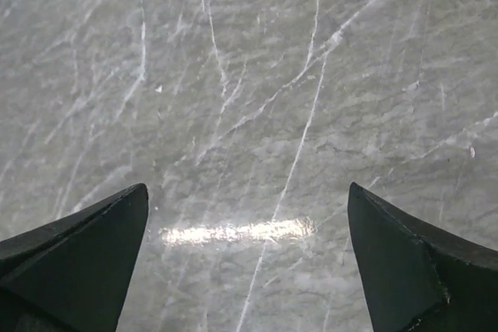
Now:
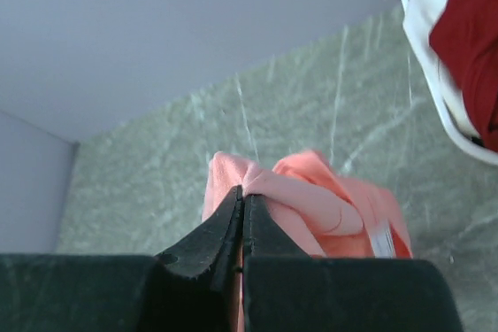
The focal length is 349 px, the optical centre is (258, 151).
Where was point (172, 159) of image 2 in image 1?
[93, 33]
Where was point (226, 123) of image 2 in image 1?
out of view
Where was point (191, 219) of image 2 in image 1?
[113, 105]
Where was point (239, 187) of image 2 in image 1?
moved
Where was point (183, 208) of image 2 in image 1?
[103, 92]
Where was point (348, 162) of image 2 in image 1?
[337, 32]
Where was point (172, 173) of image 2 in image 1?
[91, 49]
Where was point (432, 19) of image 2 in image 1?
out of view
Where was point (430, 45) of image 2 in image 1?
out of view
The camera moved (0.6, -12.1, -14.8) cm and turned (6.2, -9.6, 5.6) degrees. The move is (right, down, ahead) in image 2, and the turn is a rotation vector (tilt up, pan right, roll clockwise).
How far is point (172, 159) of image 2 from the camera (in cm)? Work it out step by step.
In image 1: (93, 33)
Lens distortion: small
With the camera's turn undone = (93, 33) rotated by (-6.2, 9.6, -5.6) degrees = (155, 92)
Disparity in y = 92 - 159 = -67 px
Pixels from centre = 92 - 151 = -59 px
Depth = (focal length * move down - pixels from centre * move ahead) / disparity = (349 * (-12.1) - (-59) * (-14.8)) / (-67) = (-4222.9 - 873.2) / (-67) = -5096.1 / (-67) = 76.1 cm
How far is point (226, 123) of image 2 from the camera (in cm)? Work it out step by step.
In image 1: out of view, so can't triangulate
Estimated depth ~ 70.3 cm
